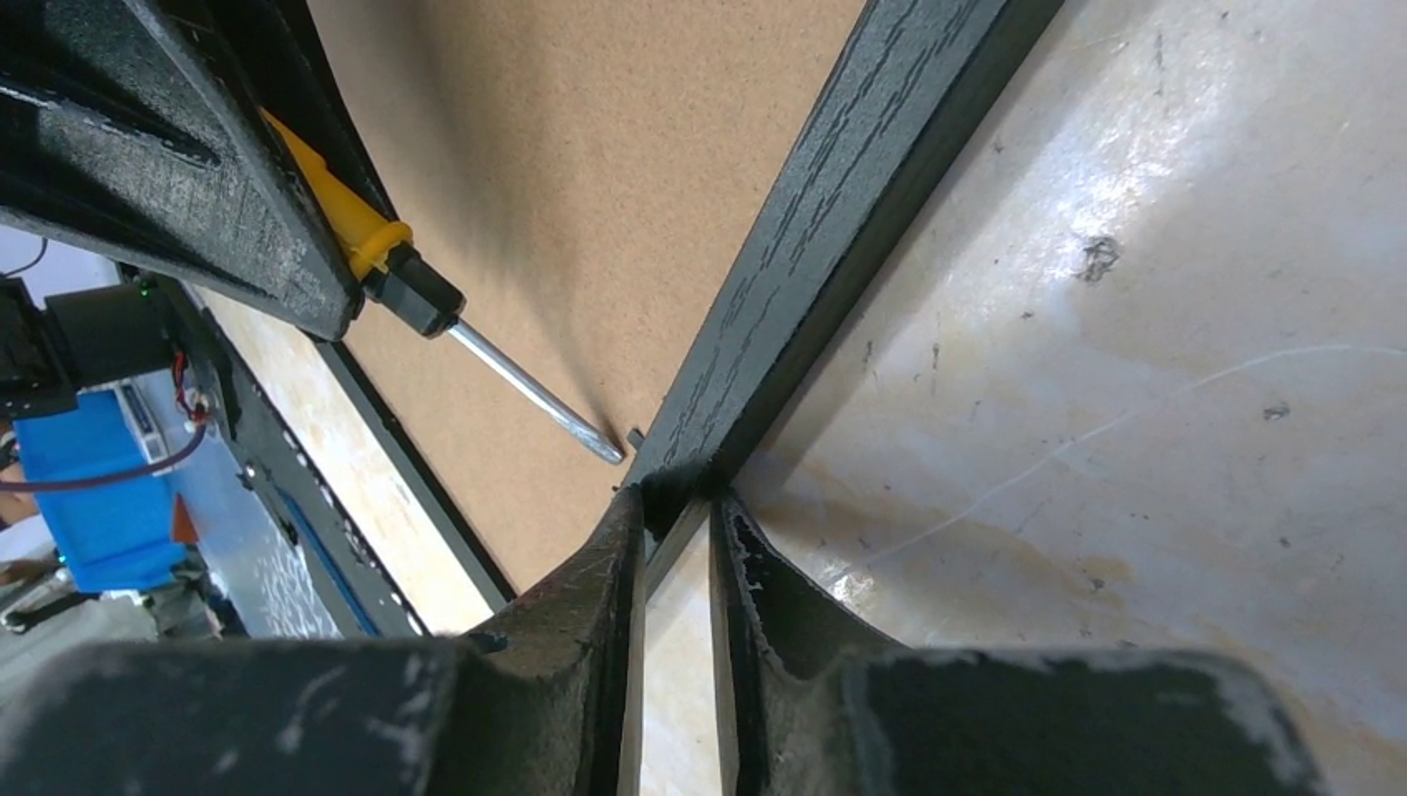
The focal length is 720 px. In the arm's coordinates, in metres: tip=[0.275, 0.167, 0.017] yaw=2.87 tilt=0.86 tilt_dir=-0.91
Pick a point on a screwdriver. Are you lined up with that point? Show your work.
Screwdriver: at (397, 277)
Spot straight below the gripper: (684, 501)
Error right in the picture ≈ -0.050 m
Error up in the picture ≈ 0.044 m
Picture right, in the arm's axes = (cos(yaw), sin(yaw)) = (cos(2.87), sin(2.87)) = (-0.963, 0.268)
Picture up, in the arm's axes = (-sin(yaw), cos(yaw)) = (-0.268, -0.963)
Move = error right × picture right + error up × picture up = -0.050 × (-0.963, 0.268) + 0.044 × (-0.268, -0.963) = (0.036, -0.056) m
New position = tip + move = (0.275, 0.167) + (0.036, -0.056) = (0.311, 0.111) m
Distance to move = √(0.036² + (-0.056)²) = 0.067 m
Lined up (within 0.02 m)? 0.067 ≥ 0.02, so no
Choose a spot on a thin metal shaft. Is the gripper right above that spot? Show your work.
Thin metal shaft: at (462, 330)
Spot straight below the gripper: (684, 501)
Error right in the picture ≈ -0.055 m
Error up in the picture ≈ 0.028 m
Picture right, in the arm's axes = (cos(yaw), sin(yaw)) = (cos(2.87), sin(2.87)) = (-0.963, 0.268)
Picture up, in the arm's axes = (-sin(yaw), cos(yaw)) = (-0.268, -0.963)
Move = error right × picture right + error up × picture up = -0.055 × (-0.963, 0.268) + 0.028 × (-0.268, -0.963) = (0.045, -0.042) m
New position = tip + move = (0.275, 0.167) + (0.045, -0.042) = (0.320, 0.125) m
Distance to move = √(0.045² + (-0.042)²) = 0.062 m
Lined up (within 0.02 m)? 0.062 ≥ 0.02, so no
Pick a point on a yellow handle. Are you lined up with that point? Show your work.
Yellow handle: at (369, 236)
Spot straight below the gripper: (684, 501)
Error right in the picture ≈ -0.055 m
Error up in the picture ≈ 0.052 m
Picture right, in the arm's axes = (cos(yaw), sin(yaw)) = (cos(2.87), sin(2.87)) = (-0.963, 0.268)
Picture up, in the arm's axes = (-sin(yaw), cos(yaw)) = (-0.268, -0.963)
Move = error right × picture right + error up × picture up = -0.055 × (-0.963, 0.268) + 0.052 × (-0.268, -0.963) = (0.039, -0.065) m
New position = tip + move = (0.275, 0.167) + (0.039, -0.065) = (0.314, 0.102) m
Distance to move = √(0.039² + (-0.065)²) = 0.076 m
Lined up (within 0.02 m)? 0.076 ≥ 0.02, so no
